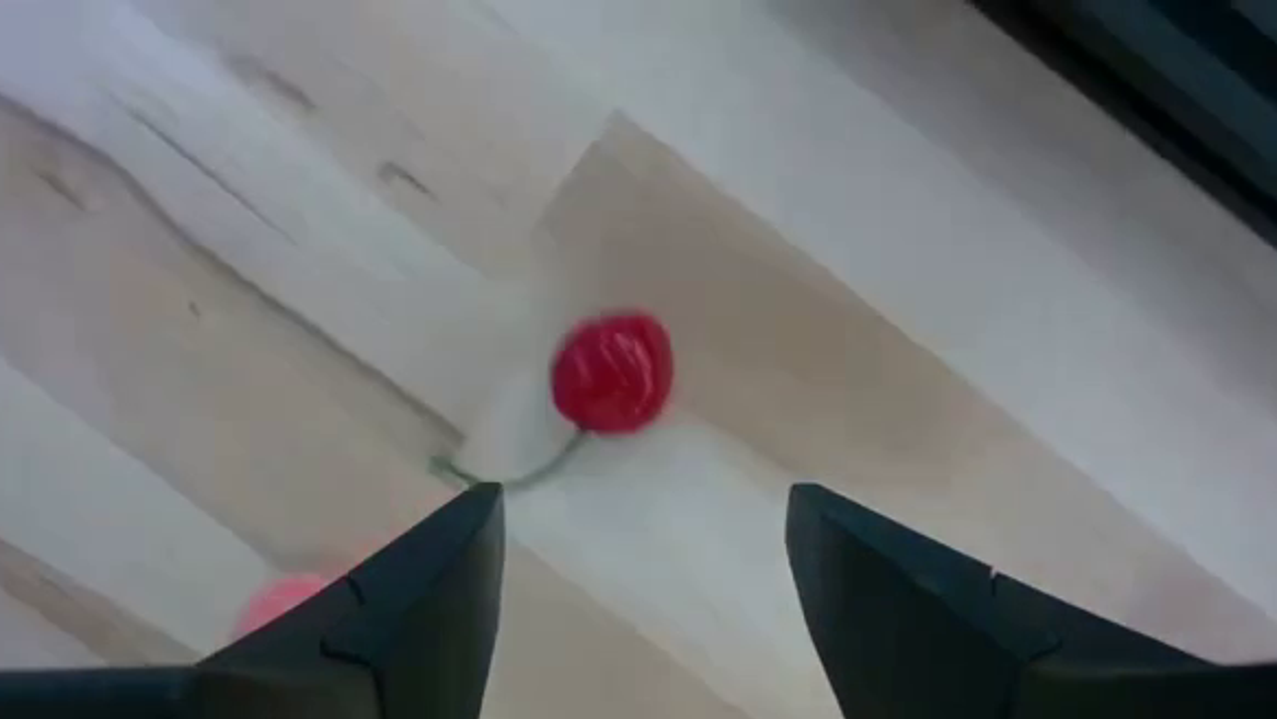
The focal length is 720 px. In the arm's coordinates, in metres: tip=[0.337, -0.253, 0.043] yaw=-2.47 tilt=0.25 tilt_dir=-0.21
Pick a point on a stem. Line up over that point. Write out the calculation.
Stem: pixel (566, 452)
Spot straight below the gripper: (681, 440)
Gap right in the picture ≈ -0.026 m
Gap up in the picture ≈ -0.004 m
Picture right, in the arm's axes = (cos(yaw), sin(yaw)) = (cos(-2.47), sin(-2.47)) = (-0.783, -0.622)
Picture up, in the arm's axes = (-sin(yaw), cos(yaw)) = (0.622, -0.783)
Move = gap right × picture right + gap up × picture up = -0.026 × (-0.783, -0.622) + (-0.004) × (0.622, -0.783) = (0.018, 0.019) m
Target = tip + move = (0.337, -0.253) + (0.018, 0.019) = (0.355, -0.234) m
Distance to move = √(0.018² + 0.019²) = 0.026 m
Lined up already (within 0.02 m)? 0.026 ≥ 0.02, so no
